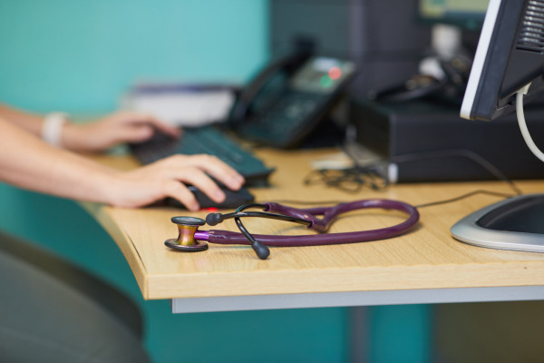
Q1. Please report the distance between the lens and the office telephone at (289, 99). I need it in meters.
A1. Approx. 1.937 meters.

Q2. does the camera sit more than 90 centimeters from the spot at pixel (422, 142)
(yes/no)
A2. Yes.

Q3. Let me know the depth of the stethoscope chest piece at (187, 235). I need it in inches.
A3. Approx. 50.2 inches.

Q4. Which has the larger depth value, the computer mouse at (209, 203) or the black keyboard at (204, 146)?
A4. The black keyboard.

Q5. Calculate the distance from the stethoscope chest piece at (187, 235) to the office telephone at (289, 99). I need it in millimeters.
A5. Approx. 705 millimeters.

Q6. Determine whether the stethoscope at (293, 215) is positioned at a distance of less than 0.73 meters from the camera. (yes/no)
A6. No.

